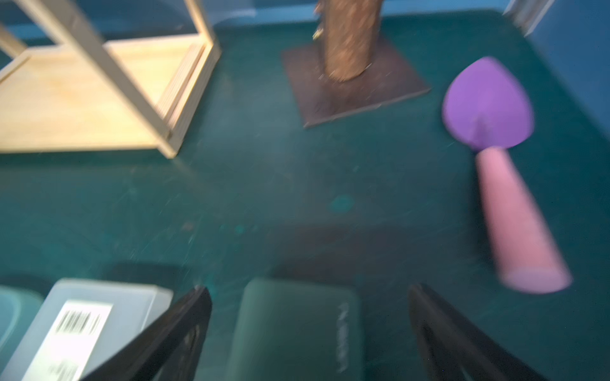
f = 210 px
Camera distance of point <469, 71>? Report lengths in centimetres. 23.1 centimetres
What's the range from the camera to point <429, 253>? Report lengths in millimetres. 157 millimetres
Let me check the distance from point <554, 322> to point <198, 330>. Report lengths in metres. 0.203 metres
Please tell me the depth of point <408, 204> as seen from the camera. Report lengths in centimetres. 17.7 centimetres
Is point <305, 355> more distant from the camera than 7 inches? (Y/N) N
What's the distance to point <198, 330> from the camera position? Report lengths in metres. 0.090 metres
